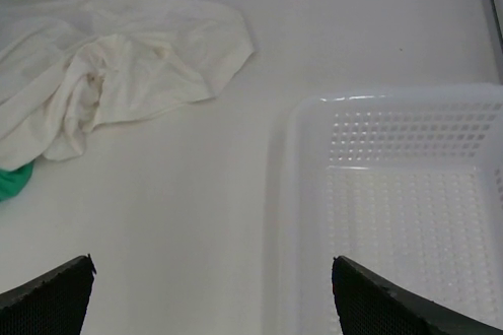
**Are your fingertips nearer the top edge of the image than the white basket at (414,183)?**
no

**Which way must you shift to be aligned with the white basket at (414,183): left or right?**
right

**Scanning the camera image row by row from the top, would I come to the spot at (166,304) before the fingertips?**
no

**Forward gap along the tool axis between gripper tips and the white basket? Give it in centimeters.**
24.5 cm

